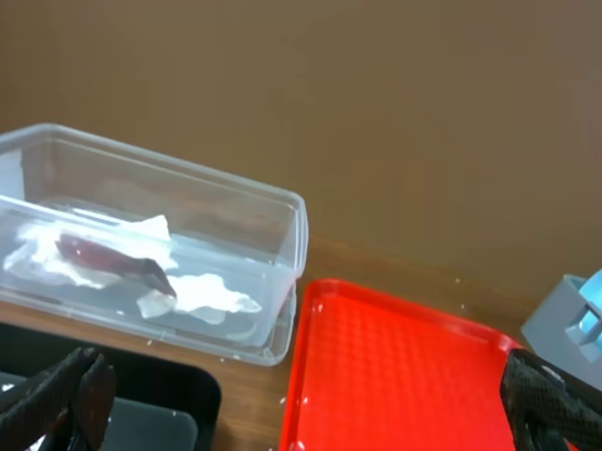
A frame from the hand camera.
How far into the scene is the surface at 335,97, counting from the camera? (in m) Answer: About 0.579m from the camera.
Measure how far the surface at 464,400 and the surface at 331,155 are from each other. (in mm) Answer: roughly 370mm
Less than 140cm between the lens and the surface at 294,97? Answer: Yes.
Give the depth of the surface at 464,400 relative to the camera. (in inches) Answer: 16.4in, roughly.
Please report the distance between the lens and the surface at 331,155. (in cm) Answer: 61.5cm from the camera.
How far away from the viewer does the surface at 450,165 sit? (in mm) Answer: The surface at 450,165 sits about 616mm away.
